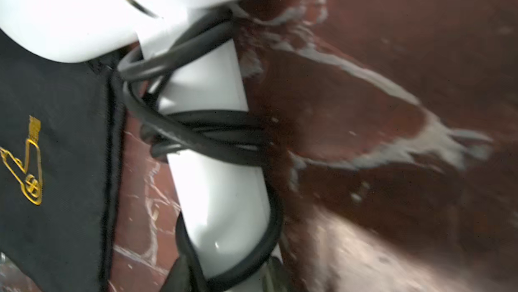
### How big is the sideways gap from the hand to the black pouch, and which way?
left by 14.5 centimetres

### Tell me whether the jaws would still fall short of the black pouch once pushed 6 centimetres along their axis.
yes

